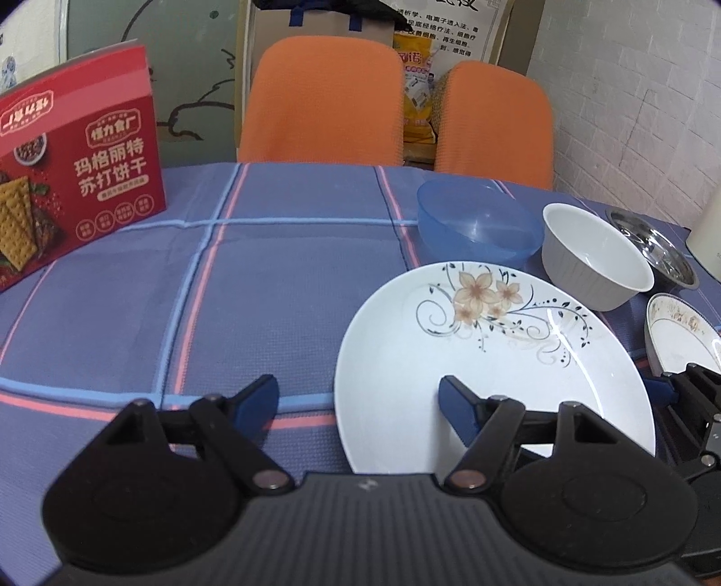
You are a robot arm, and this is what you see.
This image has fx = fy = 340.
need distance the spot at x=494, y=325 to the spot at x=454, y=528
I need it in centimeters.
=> Approximately 16.8 centimetres.
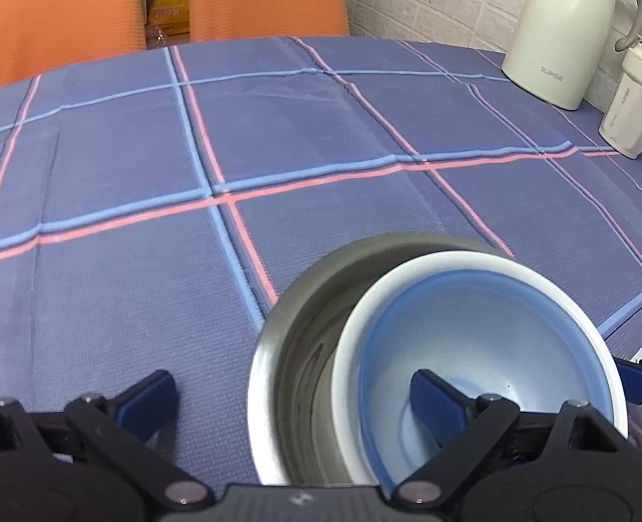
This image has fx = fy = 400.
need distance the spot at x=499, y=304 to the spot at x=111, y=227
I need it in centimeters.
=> Approximately 19.7 centimetres.
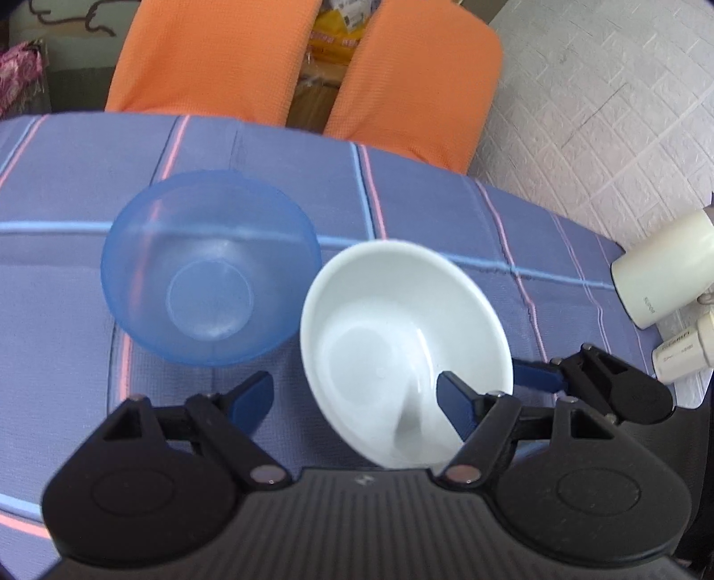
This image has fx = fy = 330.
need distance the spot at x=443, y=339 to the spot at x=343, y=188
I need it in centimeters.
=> Approximately 14.1 centimetres.
